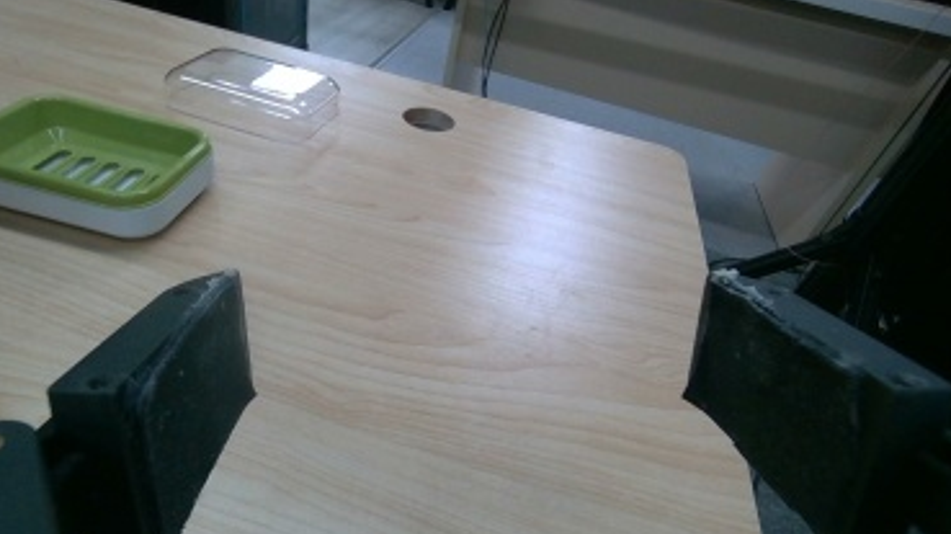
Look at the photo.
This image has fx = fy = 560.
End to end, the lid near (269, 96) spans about 14 centimetres.
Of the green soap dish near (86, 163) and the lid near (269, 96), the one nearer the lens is the green soap dish.
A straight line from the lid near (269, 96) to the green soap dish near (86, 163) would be 14 centimetres long.
